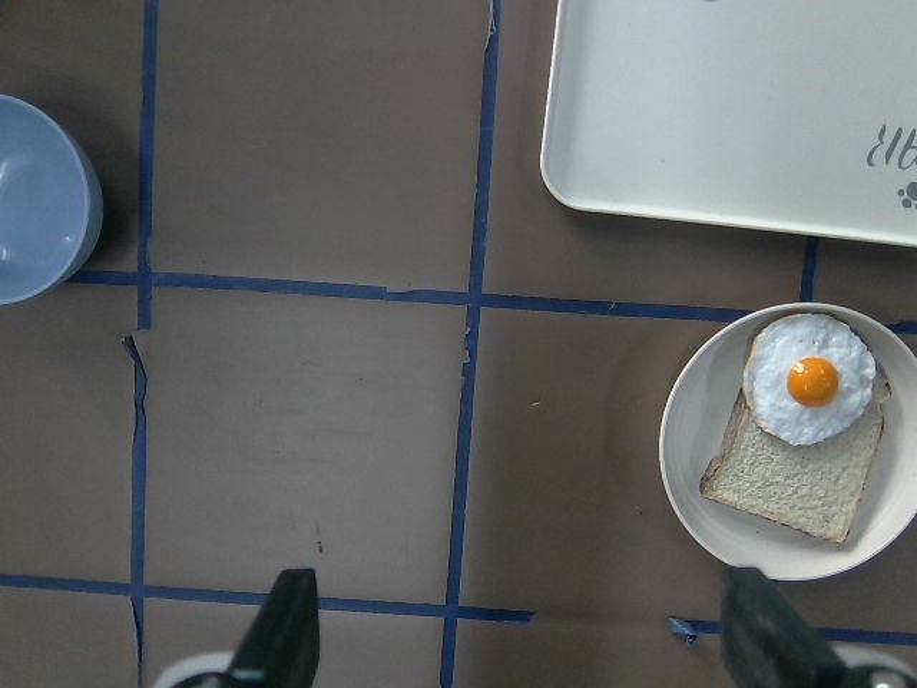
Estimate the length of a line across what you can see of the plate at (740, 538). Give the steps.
Physical span ~ 19.7 cm
Edges: (788, 304), (788, 579)
Span in the image = 579 - 304 = 275 px
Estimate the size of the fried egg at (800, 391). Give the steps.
Physical span ~ 9.0 cm
Edges: (778, 436), (837, 319)
Span in the image = sqrt((837 - 778)**2 + (436 - 319)**2) = 131 px
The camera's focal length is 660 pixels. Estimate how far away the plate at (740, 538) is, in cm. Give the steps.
Depth = focal length * physical span / span in the image = 660 * 19.7 / 275 = 47.3 cm
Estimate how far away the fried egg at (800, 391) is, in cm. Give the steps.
Depth = focal length * physical span / span in the image = 660 * 9.0 / 131 = 45.3 cm
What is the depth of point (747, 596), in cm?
13.3
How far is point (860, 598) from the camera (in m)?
0.500
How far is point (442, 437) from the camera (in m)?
0.491
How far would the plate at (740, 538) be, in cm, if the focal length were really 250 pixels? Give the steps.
Depth = focal length * physical span / span in the image = 250 * 19.7 / 275 = 17.9 cm
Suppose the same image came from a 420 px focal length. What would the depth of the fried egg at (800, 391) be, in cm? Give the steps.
Depth = focal length * physical span / span in the image = 420 * 9.0 / 131 = 28.9 cm
